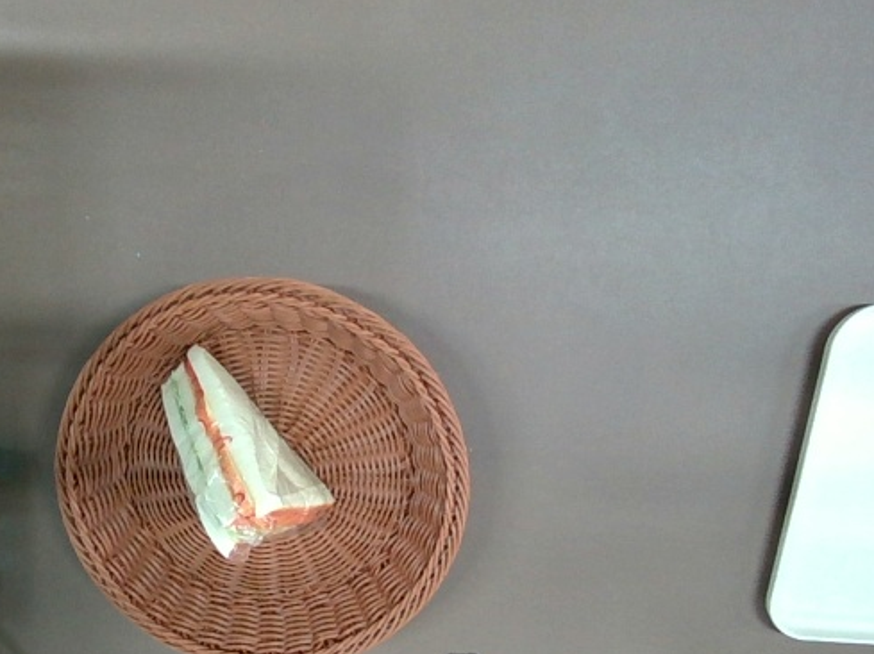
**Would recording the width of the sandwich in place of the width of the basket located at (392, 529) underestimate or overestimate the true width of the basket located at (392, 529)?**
underestimate

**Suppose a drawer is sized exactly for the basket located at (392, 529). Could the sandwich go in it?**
yes

